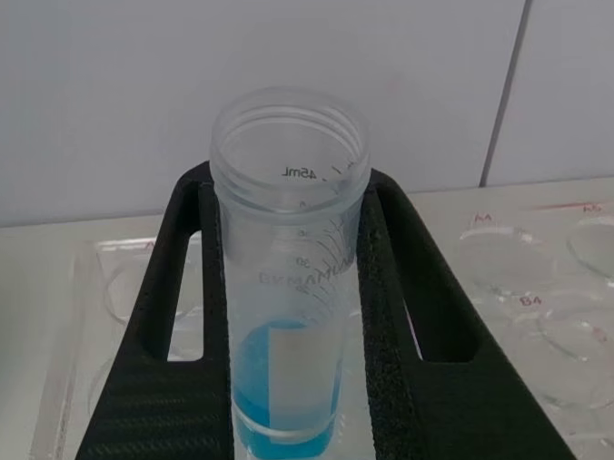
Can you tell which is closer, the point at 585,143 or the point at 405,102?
the point at 405,102

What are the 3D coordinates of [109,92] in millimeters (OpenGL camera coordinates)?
(-95, 66, -271)

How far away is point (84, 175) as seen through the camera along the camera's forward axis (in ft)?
0.998

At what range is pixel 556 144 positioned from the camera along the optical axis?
329 millimetres

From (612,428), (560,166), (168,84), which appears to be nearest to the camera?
(612,428)

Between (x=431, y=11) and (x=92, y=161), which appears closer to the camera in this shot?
(x=431, y=11)

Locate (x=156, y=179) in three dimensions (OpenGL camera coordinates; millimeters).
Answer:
(-82, 28, -310)

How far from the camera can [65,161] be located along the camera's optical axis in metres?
0.298

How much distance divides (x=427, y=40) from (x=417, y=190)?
8.7 cm

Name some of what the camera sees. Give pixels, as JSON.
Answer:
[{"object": "blue test tube", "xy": [289, 276]}]

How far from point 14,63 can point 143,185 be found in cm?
9.1

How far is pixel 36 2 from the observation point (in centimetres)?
23.6

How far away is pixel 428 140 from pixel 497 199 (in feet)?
0.174

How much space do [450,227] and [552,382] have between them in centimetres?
8.9

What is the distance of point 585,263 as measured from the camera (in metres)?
0.306

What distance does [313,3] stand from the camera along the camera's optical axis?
0.832 ft

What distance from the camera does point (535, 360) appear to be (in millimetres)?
266

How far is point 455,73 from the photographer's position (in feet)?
0.939
